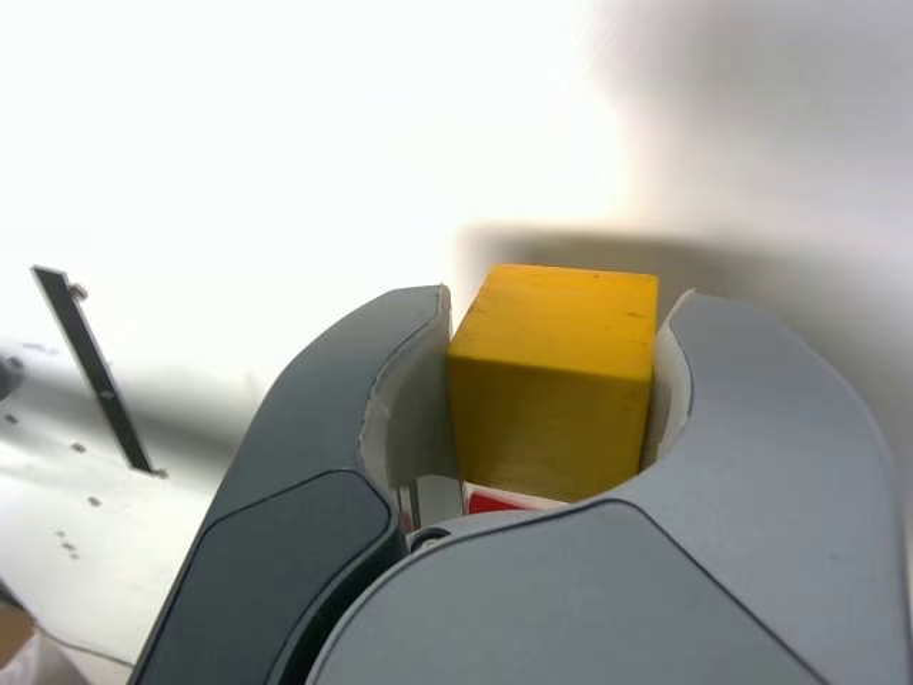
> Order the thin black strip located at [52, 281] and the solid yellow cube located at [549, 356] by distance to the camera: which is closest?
The closer one is the solid yellow cube.
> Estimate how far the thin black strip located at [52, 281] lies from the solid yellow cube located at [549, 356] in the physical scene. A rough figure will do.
Roughly 27 centimeters in a straight line.
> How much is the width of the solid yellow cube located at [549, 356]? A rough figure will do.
I'd say 4 centimeters.
